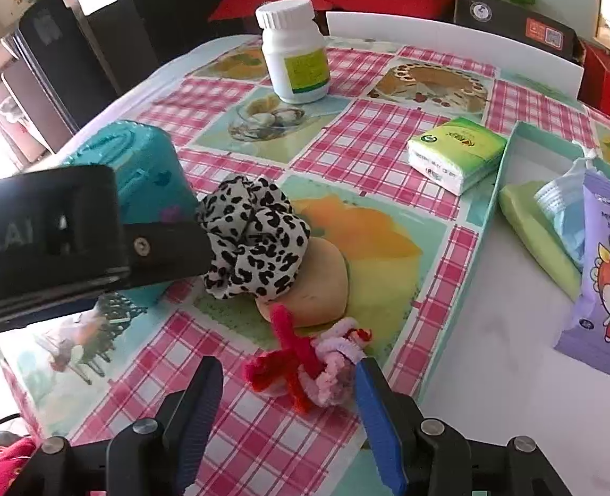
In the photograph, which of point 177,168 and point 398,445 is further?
point 177,168

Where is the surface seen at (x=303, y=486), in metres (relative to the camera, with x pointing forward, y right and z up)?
(0.111, 0.001, -0.100)

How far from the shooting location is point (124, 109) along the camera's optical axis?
1.234 ft

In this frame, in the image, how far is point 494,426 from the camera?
0.11m

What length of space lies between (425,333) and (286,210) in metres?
0.09

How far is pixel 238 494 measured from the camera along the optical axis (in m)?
0.11

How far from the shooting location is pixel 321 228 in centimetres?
19.5

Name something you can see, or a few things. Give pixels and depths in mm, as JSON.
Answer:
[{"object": "green label", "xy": [295, 55], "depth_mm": 254}, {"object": "green flat pouch", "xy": [536, 233], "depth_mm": 147}]

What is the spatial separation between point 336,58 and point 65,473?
0.43 meters

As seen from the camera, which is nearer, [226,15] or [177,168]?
[177,168]

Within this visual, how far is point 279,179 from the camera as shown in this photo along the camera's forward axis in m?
0.23

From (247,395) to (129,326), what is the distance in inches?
3.59

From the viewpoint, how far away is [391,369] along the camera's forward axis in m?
0.14

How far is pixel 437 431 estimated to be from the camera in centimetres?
6.7

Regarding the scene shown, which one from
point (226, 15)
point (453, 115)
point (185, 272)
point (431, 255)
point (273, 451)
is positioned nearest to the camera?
point (185, 272)

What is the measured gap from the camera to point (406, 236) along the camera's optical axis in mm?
182

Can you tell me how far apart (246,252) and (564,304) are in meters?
0.17

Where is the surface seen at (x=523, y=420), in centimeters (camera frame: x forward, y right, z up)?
(10.8, 10.1, -7.4)
